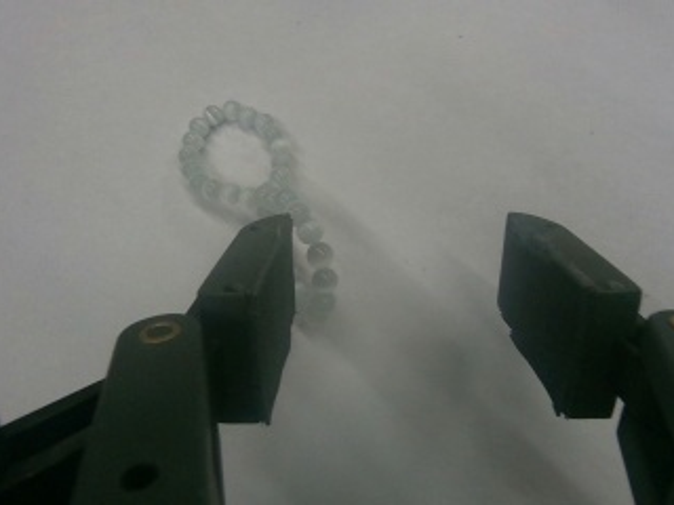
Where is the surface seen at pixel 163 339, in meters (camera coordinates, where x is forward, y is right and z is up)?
(0.070, -0.026, -0.013)

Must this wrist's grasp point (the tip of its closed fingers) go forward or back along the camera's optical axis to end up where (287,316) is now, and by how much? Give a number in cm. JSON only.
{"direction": "back", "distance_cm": 1.8}

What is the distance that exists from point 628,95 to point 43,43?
195 millimetres

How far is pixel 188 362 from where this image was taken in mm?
65

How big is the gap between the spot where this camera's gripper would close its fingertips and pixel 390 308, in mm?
12

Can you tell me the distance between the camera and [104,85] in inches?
6.06

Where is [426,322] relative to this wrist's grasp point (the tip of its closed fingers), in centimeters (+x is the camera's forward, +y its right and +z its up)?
(0.6, 0.7, -1.2)

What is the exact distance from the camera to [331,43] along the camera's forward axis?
153 millimetres

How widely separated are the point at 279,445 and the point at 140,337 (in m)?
0.054

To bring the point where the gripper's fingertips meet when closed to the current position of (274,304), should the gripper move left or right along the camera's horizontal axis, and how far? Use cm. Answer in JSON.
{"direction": "left", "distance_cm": 2.7}

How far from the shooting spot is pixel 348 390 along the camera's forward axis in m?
0.113

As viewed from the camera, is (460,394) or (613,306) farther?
(460,394)

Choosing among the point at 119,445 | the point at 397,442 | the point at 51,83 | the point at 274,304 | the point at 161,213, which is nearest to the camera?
the point at 119,445

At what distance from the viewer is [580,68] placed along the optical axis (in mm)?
141

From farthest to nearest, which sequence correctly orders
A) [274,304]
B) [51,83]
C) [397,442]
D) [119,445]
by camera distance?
[51,83] > [397,442] > [274,304] > [119,445]

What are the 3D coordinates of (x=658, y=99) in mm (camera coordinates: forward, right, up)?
(135, 100, 47)

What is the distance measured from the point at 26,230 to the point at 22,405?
0.162ft

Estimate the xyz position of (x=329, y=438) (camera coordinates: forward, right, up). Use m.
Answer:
(0.110, -0.002, -0.045)

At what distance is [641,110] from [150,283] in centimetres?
15.3

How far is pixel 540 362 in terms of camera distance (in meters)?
0.082

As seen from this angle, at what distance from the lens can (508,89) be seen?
0.141 m

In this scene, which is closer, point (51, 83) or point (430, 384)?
point (430, 384)

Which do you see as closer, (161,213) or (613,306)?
(613,306)

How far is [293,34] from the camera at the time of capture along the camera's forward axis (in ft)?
0.511

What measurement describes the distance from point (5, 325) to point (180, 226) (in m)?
0.052

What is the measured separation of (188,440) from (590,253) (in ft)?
0.231

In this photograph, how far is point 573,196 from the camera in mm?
126
